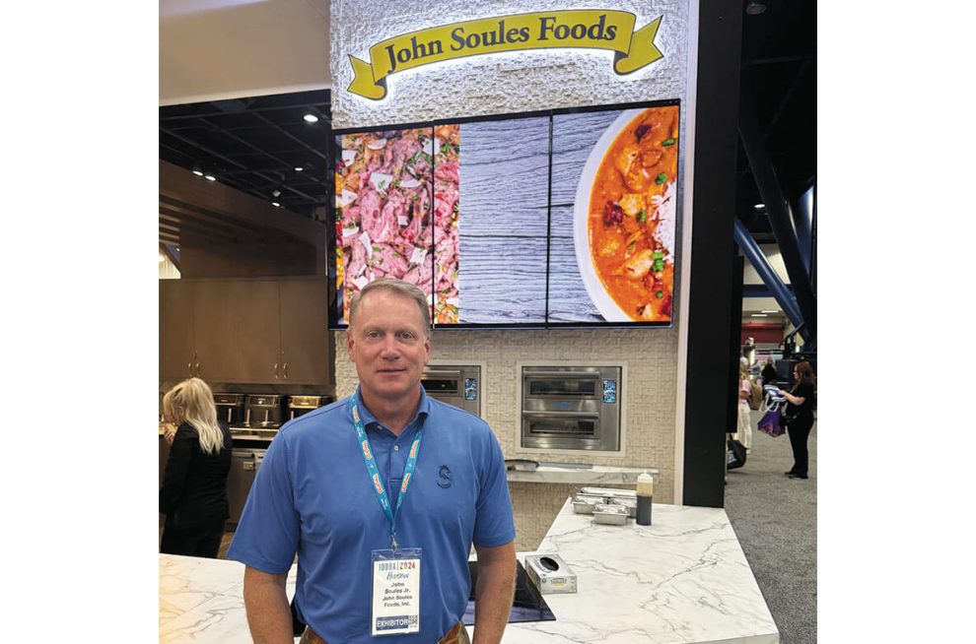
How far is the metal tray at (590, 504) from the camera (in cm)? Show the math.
Endpoints: (572, 499), (603, 502)
True size: about 15.9 cm
Size in the image = sqrt((603 - 572)^2 + (502 - 499)^2) = 31 px
Focal length: about 540 px
Distance from the camera = focal length * true size / size in the image = 540 * 15.9 / 31 = 277.0 cm
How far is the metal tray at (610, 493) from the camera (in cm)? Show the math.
Endpoints: (579, 490), (636, 494)
True size: about 30.1 cm
Size in the image = sqrt((636 - 579)^2 + (494 - 490)^2) = 57 px
Distance from the camera = focal length * true size / size in the image = 540 * 30.1 / 57 = 285.2 cm
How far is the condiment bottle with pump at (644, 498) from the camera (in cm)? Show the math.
Endpoints: (646, 471), (642, 525)
True size: about 25.8 cm
Size in the image = sqrt((646 - 642)^2 + (525 - 471)^2) = 54 px
Distance from the camera = focal length * true size / size in the image = 540 * 25.8 / 54 = 258.0 cm
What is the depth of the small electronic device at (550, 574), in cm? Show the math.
Endpoints: (528, 574), (575, 574)
True size: about 15.9 cm
Size in the image = 575 - 528 = 47 px
Distance from the camera = focal length * true size / size in the image = 540 * 15.9 / 47 = 182.7 cm
